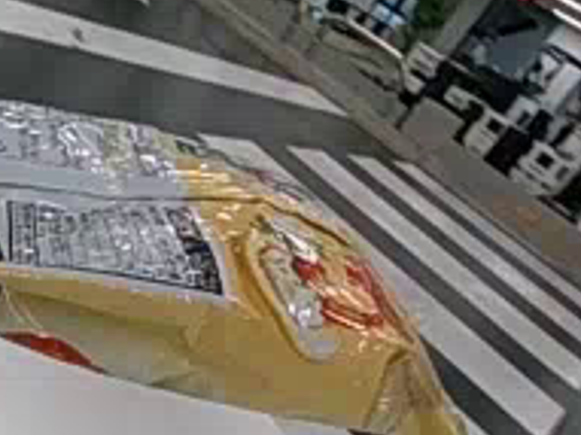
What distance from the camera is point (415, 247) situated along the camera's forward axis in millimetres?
4162

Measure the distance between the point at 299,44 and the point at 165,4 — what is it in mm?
1670

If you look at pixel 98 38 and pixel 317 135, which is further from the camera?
pixel 317 135

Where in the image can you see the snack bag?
[138,254]

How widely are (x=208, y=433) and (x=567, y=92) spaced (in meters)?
13.473

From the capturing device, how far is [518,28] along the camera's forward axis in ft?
20.779

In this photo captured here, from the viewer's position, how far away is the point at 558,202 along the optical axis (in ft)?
30.295

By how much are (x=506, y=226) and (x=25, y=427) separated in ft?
21.162

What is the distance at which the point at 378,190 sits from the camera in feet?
15.893

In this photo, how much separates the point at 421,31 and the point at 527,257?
348.61 inches

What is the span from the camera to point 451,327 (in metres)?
3.328

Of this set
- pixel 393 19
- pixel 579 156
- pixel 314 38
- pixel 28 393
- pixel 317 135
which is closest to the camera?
pixel 28 393

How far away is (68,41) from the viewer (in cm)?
375.8

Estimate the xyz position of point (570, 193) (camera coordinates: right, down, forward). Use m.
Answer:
(3.660, -0.298, 9.395)

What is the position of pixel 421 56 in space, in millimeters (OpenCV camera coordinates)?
(1686, -2126, 9277)

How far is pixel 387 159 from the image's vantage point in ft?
19.612

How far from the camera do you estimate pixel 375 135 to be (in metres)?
6.628

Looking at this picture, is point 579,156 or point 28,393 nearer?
point 28,393
